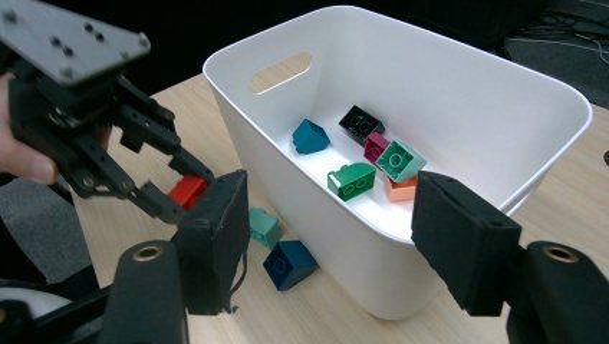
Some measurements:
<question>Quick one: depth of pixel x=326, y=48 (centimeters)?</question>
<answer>36 cm</answer>
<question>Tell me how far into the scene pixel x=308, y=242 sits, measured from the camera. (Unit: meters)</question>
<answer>0.28 m</answer>
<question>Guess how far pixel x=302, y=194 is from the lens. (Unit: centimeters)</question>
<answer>21 cm</answer>
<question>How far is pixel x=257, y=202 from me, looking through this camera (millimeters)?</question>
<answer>353 mm</answer>
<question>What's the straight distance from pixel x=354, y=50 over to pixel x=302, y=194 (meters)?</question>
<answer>0.22 m</answer>
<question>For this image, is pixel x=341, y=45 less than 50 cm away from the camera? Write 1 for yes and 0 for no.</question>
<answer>1</answer>
